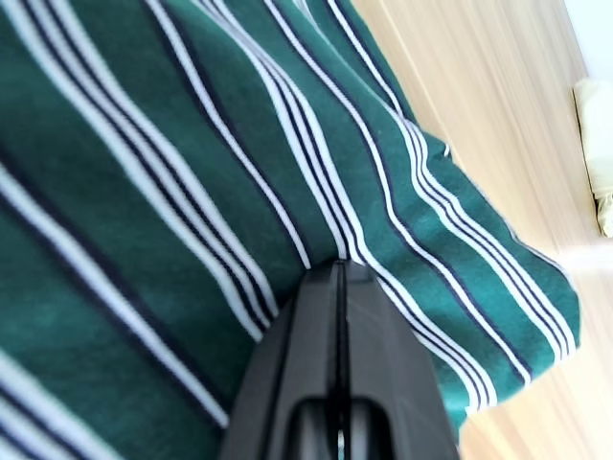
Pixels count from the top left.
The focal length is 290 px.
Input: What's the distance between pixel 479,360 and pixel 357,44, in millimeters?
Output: Approximately 138 millimeters
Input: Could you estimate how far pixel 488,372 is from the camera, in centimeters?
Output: Approximately 11.0 centimeters
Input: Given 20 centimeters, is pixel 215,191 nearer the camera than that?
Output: Yes
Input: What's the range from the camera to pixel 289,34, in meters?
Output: Approximately 0.103 meters
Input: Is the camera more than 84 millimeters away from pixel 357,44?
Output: Yes
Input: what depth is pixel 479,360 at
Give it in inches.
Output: Approximately 4.3 inches
